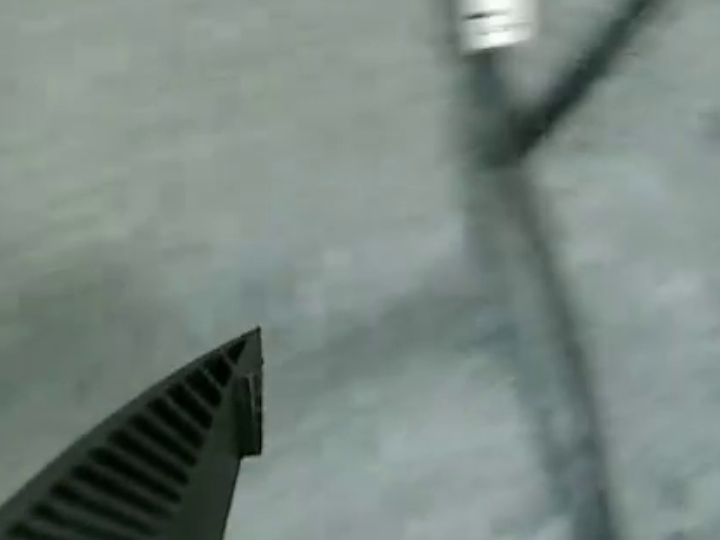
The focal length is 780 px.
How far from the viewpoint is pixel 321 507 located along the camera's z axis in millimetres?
178

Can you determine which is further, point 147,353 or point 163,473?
point 147,353

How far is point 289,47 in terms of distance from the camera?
174mm

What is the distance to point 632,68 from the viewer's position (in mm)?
163

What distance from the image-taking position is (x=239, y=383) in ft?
0.395

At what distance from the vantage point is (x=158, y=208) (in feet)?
0.590

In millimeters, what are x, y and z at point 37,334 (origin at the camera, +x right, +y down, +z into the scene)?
(-79, 16, 186)

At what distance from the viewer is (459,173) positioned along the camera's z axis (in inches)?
6.67

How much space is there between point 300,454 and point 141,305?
51 mm

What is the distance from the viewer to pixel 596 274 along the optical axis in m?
0.167

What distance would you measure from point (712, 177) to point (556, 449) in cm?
6.4

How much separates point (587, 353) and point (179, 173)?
9.8 centimetres

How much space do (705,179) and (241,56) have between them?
0.101 meters

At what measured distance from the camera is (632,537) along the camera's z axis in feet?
0.553

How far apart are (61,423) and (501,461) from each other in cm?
10.4

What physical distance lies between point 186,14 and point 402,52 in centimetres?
5.1

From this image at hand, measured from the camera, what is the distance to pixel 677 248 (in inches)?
6.46

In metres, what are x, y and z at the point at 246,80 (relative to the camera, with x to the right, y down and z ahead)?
(-0.026, -0.043, 0.175)

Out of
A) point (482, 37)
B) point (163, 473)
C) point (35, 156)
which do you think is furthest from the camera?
point (35, 156)

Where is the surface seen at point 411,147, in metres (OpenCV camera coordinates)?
(0.011, -0.027, 0.171)

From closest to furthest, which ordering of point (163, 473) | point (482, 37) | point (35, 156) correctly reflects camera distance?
point (163, 473) → point (482, 37) → point (35, 156)

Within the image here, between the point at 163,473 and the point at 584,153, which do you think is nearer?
the point at 163,473

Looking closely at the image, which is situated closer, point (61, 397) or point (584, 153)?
point (584, 153)
